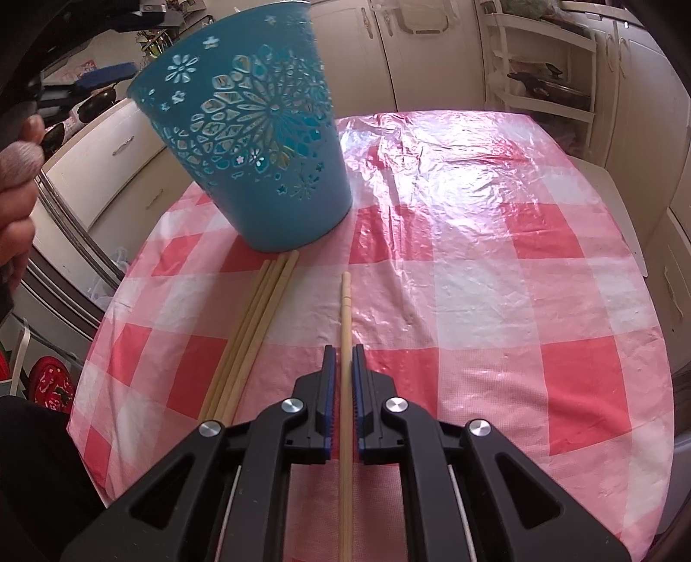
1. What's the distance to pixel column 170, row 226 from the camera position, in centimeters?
The camera is 27.6 cm from pixel column 170, row 226.
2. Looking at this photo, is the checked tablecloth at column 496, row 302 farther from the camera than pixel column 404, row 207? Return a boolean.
False
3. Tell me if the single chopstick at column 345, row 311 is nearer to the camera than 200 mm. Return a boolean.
True
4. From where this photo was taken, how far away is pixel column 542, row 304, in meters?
Depth: 0.116 m.
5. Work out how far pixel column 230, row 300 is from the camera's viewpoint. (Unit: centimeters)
About 17.6 cm from the camera.
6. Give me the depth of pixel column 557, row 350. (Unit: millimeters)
Looks like 99 mm.
